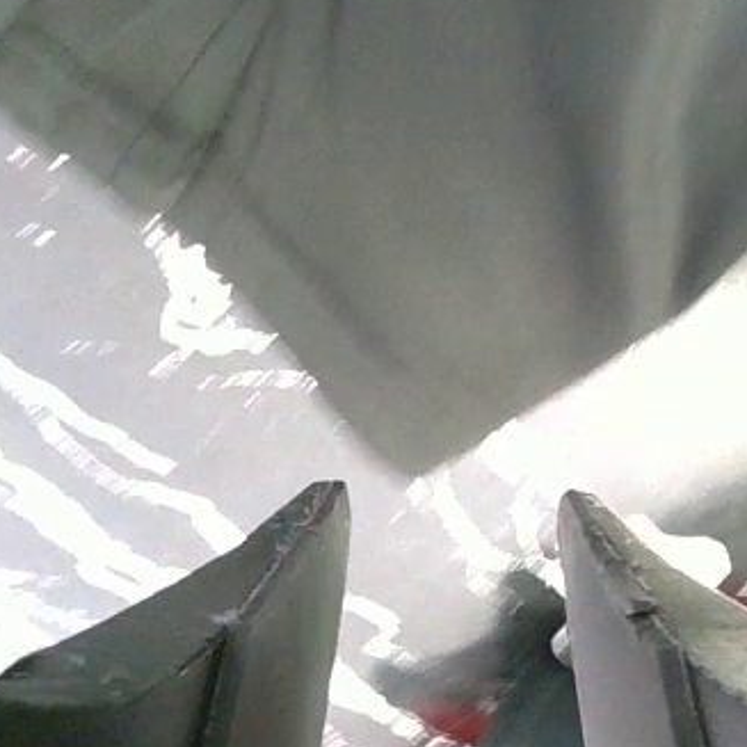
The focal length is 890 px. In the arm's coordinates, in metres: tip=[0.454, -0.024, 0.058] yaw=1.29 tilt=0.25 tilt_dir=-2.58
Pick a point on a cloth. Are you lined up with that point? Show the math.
Cloth: pixel (474, 99)
Spot straight below the gripper: (498, 349)
Offset right in the picture ≈ -0.005 m
Offset up in the picture ≈ 0.054 m
Picture right, in the arm's axes = (cos(yaw), sin(yaw)) = (cos(1.29), sin(1.29)) = (0.277, 0.961)
Picture up, in the arm's axes = (-sin(yaw), cos(yaw)) = (-0.961, 0.277)
Move = offset right × picture right + offset up × picture up = -0.005 × (0.277, 0.961) + 0.054 × (-0.961, 0.277) = (-0.053, 0.010) m
Target = tip + move = (0.454, -0.024) + (-0.053, 0.010) = (0.401, -0.014) m
Distance to move = √((-0.053)² + 0.010²) = 0.054 m
Lined up (within 0.02 m)? 0.054 ≥ 0.02, so no
